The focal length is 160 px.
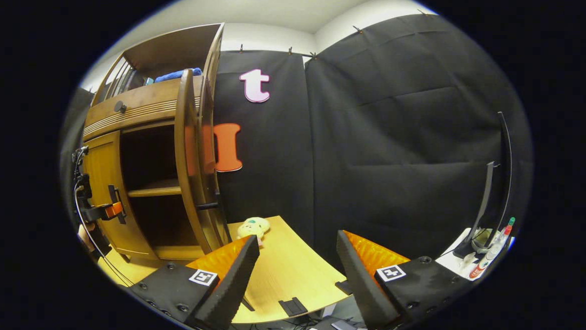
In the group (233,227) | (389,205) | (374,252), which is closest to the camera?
(374,252)

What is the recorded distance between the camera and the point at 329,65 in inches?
37.34

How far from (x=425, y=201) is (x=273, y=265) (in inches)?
28.08

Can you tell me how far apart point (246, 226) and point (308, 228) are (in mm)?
594

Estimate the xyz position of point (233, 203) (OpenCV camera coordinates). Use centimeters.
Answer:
(-39.8, 29.2, 98.3)

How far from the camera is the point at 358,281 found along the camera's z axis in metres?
0.064

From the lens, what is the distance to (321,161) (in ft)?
3.605

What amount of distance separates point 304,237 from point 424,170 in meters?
1.022

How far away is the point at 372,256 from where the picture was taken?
3.22 inches

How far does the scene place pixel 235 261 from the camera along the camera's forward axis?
3.36 inches

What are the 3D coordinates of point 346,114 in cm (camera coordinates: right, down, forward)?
(32.7, -35.3, 89.1)

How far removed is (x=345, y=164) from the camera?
0.923 m

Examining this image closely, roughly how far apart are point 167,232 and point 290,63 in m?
1.547

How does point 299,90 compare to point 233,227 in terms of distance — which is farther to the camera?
point 299,90

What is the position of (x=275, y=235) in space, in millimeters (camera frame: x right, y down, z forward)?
(-97, 432, 783)

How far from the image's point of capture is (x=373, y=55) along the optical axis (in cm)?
61.8

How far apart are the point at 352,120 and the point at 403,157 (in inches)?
15.31

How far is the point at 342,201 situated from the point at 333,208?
0.100 metres

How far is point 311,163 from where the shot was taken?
3.773ft

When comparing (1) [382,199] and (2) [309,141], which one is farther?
(2) [309,141]

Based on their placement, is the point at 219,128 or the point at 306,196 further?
the point at 306,196

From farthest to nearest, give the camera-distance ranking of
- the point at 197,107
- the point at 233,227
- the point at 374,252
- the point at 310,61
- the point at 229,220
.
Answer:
the point at 310,61
the point at 229,220
the point at 233,227
the point at 197,107
the point at 374,252

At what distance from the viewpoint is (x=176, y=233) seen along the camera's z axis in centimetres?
56.3
